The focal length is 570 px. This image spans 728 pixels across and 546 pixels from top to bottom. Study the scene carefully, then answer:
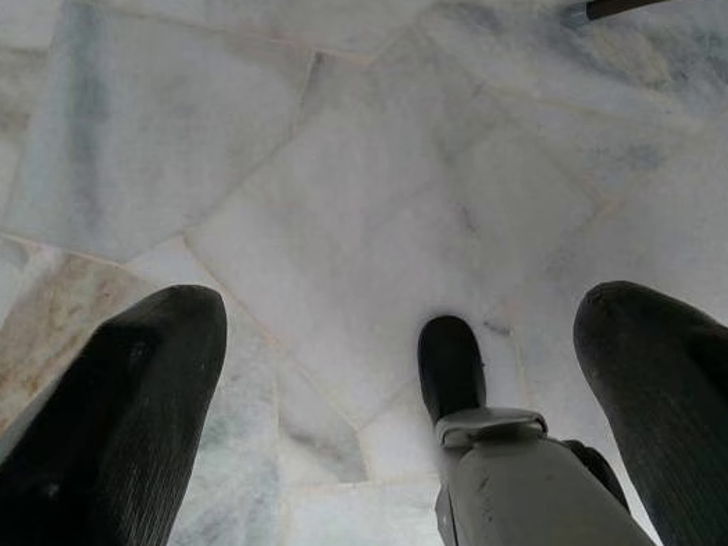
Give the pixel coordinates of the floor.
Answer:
(334,186)

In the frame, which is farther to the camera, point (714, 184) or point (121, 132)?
point (121, 132)

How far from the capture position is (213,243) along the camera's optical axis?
691mm

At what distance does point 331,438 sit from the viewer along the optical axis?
66.6 centimetres

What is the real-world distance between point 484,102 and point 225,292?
385mm

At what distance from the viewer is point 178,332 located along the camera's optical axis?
79 mm

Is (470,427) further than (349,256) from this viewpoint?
No

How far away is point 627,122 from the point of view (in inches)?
25.80

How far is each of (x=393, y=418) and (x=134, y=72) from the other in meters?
0.537

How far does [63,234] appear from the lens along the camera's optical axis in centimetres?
71.2

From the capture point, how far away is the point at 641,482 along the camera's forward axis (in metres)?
0.082

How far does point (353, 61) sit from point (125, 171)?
315mm

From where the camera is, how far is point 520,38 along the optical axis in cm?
66.9

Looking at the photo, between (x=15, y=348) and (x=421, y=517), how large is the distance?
543 mm

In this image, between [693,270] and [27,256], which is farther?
[27,256]

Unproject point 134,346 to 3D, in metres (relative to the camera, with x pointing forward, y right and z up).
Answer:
(0.070, -0.029, -0.009)

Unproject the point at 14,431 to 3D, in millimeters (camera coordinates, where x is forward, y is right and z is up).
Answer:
(61, -38, -17)

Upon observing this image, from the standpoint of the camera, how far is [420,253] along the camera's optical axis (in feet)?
2.189
